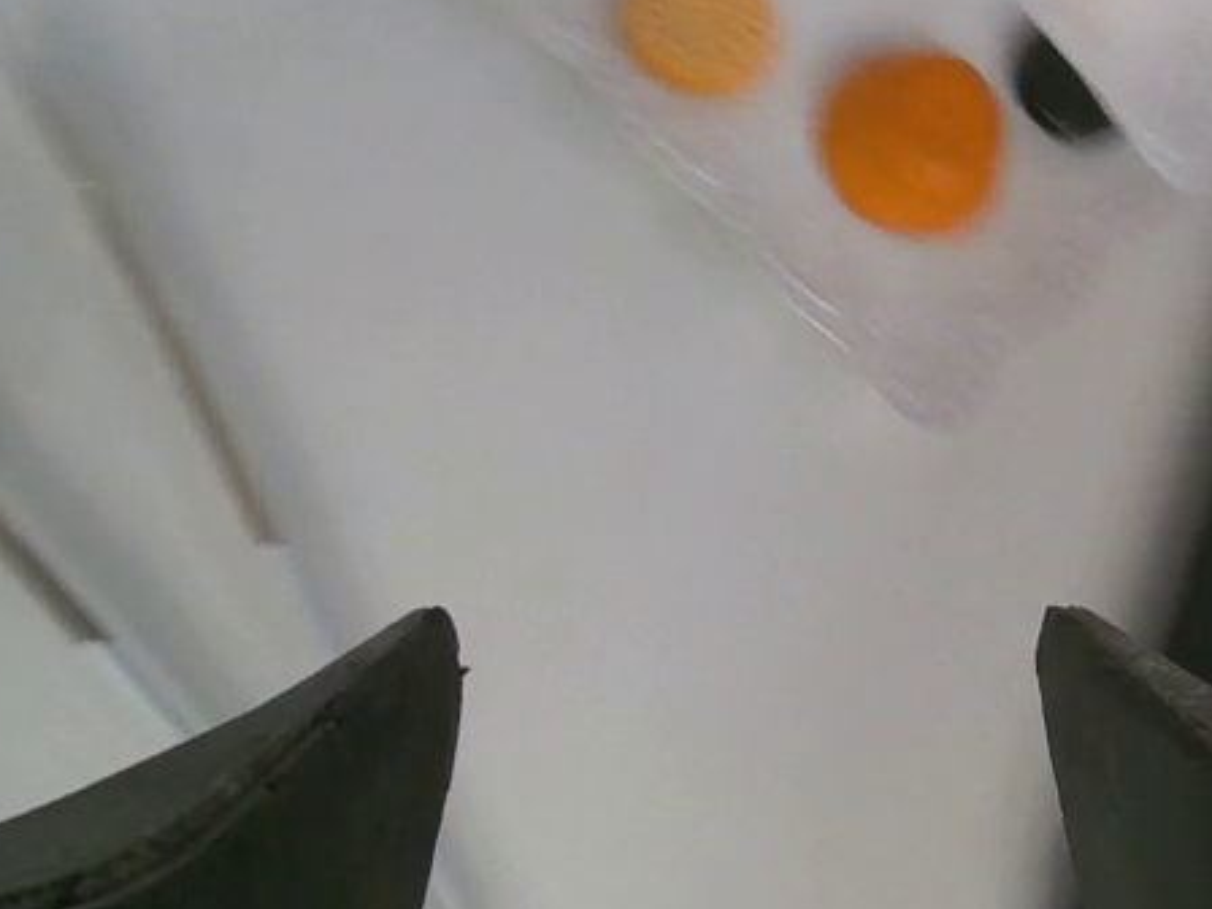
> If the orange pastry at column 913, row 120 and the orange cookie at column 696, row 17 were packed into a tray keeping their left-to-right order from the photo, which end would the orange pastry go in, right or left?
right
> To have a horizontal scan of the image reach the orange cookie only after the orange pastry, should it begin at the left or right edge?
right
